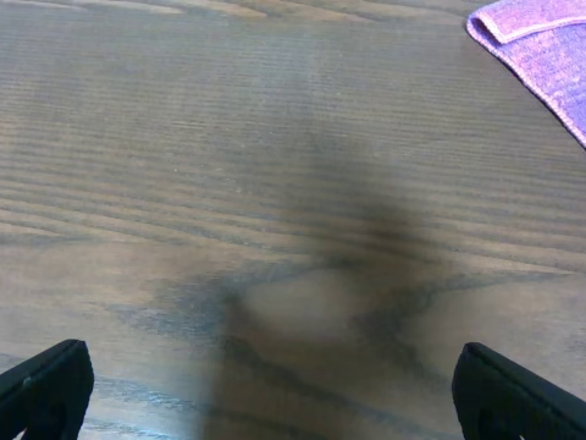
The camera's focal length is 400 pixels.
Question: Left or right: where is the cloth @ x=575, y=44 relative to the jaws? Use a full sentence.
Answer: In the photo, the cloth is found to the right of the gripper.

Question: Project the fingertip-to-cloth vector onto the approach axis: how long is it? (Unit: inches) A rough figure will do. Use a full sentence.
Answer: Counting only the direction the gripper points, the cloth is ahead of the jaw tips by 9 in.

